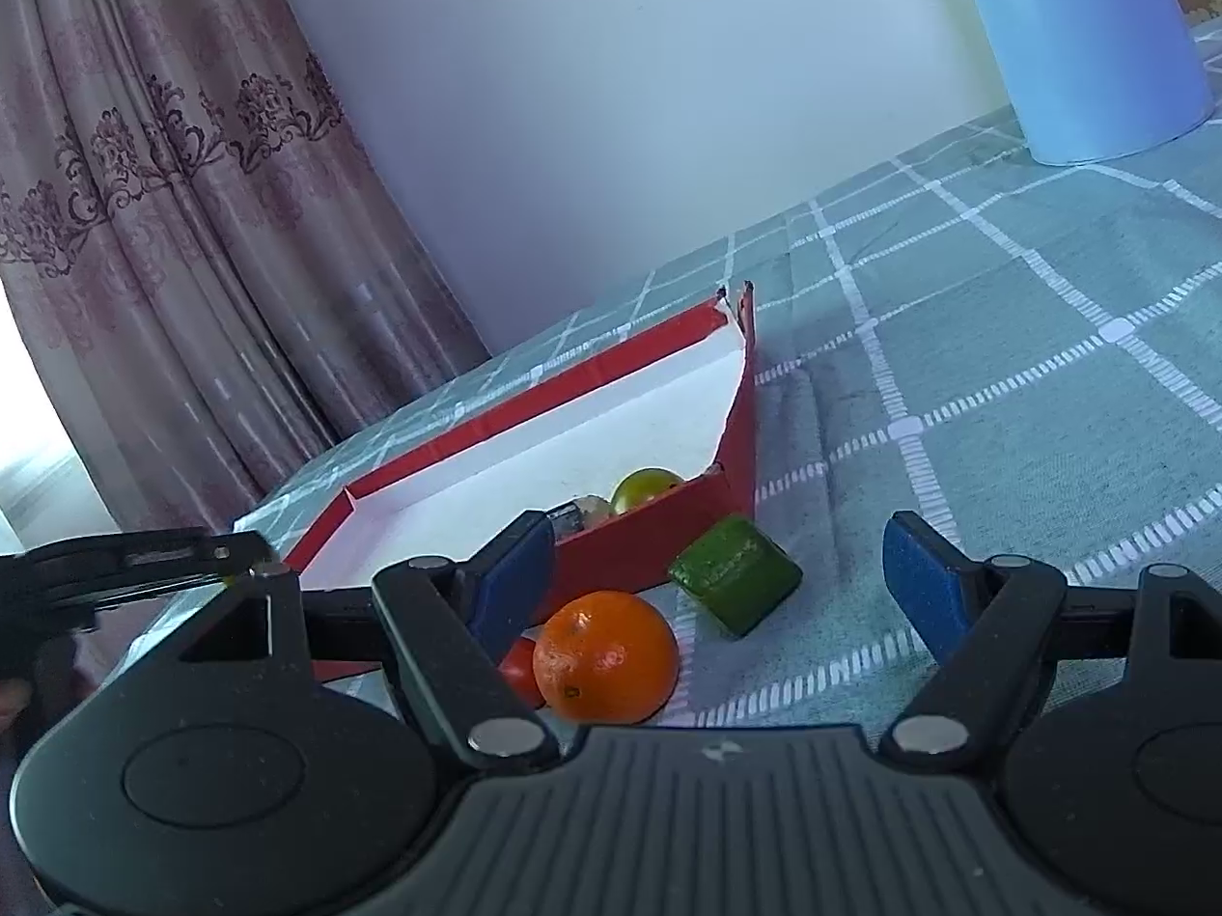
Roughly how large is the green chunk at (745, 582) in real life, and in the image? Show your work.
Real size ≈ 3.1 cm
Edge pixels: (700, 537), (772, 609)
Apparent size = sqrt((772 - 700)^2 + (609 - 537)^2) = 102 px
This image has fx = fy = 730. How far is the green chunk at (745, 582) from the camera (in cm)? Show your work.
Depth = focal length * real size / apparent size = 730 * 3.1 / 102 = 22.2 cm
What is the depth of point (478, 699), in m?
0.062
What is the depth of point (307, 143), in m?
1.279
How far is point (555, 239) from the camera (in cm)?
135.8
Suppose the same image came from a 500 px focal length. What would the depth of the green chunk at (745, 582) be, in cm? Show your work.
Depth = focal length * real size / apparent size = 500 * 3.1 / 102 = 15.2 cm
